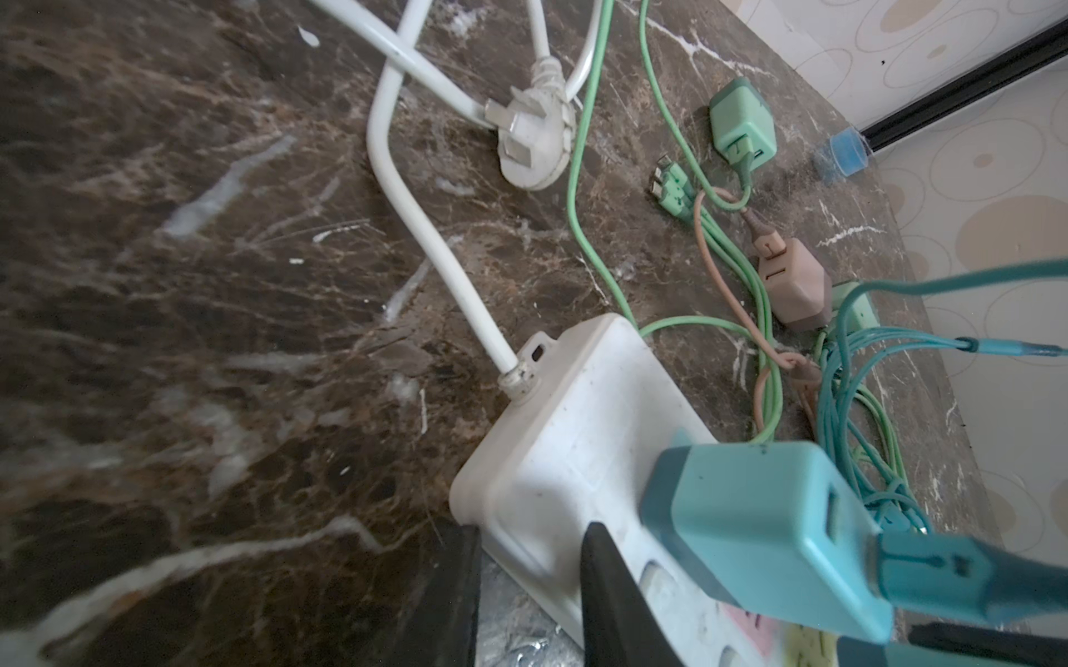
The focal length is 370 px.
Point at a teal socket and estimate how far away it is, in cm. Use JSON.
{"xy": [740, 112], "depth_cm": 24.7}
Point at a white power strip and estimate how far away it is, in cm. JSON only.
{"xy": [558, 468], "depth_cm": 9.9}
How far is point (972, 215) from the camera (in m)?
0.535
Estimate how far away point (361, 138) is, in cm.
12.3
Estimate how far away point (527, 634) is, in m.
0.115
